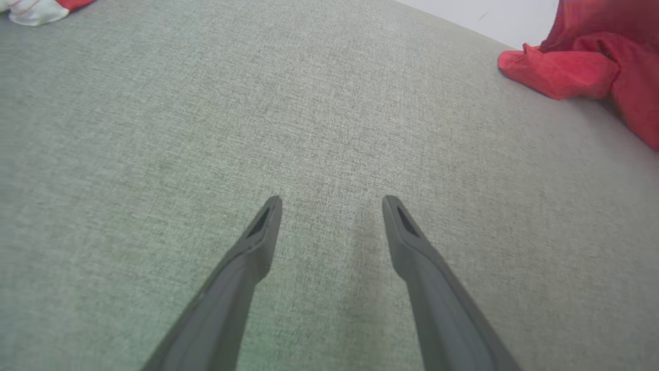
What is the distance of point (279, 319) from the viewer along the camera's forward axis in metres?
0.101

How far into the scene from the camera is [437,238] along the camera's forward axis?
12.9cm

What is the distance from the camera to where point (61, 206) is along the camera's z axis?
10.1 centimetres

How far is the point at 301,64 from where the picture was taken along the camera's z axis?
166 millimetres

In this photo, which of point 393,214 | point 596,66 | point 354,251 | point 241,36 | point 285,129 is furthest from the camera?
point 596,66

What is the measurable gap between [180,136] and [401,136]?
12.3 cm

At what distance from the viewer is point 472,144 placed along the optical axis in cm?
16.5

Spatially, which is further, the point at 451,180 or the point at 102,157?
the point at 451,180

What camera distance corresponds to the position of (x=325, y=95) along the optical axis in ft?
0.515

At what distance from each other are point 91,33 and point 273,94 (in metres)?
0.121

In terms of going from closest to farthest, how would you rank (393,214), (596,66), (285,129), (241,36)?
(393,214) < (285,129) < (241,36) < (596,66)

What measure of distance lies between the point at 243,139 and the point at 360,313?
0.102 m

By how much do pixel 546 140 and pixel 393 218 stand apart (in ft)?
0.592

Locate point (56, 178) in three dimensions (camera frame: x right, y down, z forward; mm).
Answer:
(-122, -8, 104)

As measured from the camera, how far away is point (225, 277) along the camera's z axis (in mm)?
68

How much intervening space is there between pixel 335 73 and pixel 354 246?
119mm

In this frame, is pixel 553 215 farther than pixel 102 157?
Yes

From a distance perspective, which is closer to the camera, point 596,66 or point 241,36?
point 241,36

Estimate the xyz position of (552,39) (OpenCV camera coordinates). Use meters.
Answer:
(0.227, -0.162, 0.242)

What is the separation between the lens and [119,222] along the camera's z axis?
103 millimetres

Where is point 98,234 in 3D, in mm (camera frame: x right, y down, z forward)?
(-97, 16, 100)

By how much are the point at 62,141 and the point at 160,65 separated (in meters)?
0.065

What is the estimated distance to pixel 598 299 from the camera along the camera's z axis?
0.446ft
